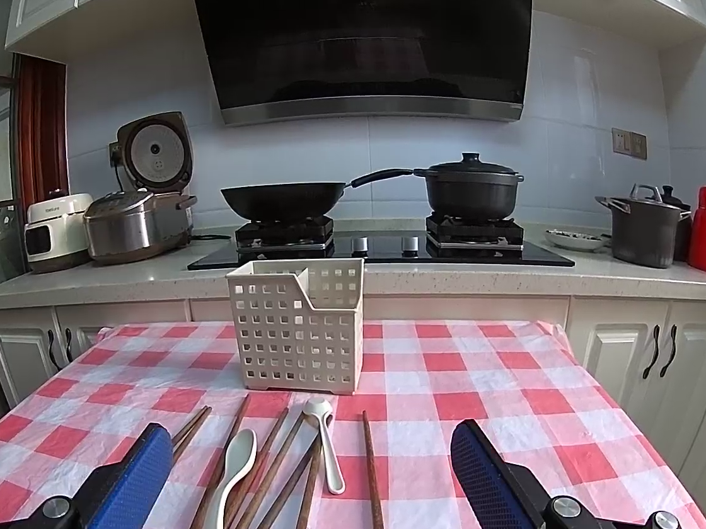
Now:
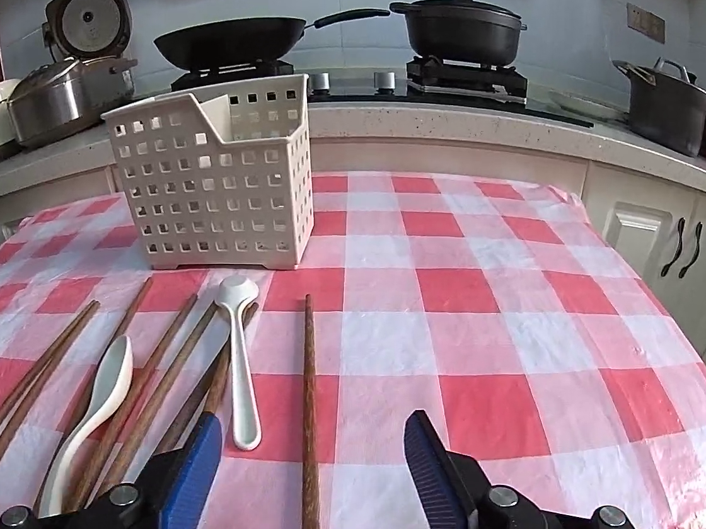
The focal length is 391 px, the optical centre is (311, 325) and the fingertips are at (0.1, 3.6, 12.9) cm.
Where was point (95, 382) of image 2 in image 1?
[226, 458]
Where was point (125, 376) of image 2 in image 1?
[253, 455]
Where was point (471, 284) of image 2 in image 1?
[470, 402]
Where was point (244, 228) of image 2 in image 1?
[321, 366]
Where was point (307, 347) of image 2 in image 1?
[367, 441]
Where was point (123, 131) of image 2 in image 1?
[241, 290]
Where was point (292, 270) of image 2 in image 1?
[351, 395]
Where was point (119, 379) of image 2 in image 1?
[250, 457]
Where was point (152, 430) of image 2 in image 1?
[272, 486]
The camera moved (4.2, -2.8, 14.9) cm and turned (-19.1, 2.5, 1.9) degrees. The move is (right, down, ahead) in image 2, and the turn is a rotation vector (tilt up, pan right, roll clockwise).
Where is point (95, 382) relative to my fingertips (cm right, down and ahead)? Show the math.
Same point in image 1: (226, 458)
Lens distortion: too large to triangulate
Estimated depth ≈ 21.6 cm
Right of the camera ≈ -13.6 cm
Down from the camera ≈ 3.6 cm
Offset = (right, down, depth) - fingertips = (-13.6, 3.6, 21.6) - (0.1, 3.6, 12.9) = (-13.7, 0.0, 8.7) cm
Is that point where the fingertips would close? no
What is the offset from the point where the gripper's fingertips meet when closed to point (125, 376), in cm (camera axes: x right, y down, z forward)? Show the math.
Same point in image 1: (253, 455)
Lens distortion: too large to triangulate
Estimated depth ≈ 20.5 cm
Right of the camera ≈ -10.7 cm
Down from the camera ≈ 2.9 cm
Offset = (right, down, depth) - fingertips = (-10.7, 2.9, 20.5) - (0.1, 3.6, 12.9) = (-10.8, -0.7, 7.6) cm
Is that point where the fingertips would close? no
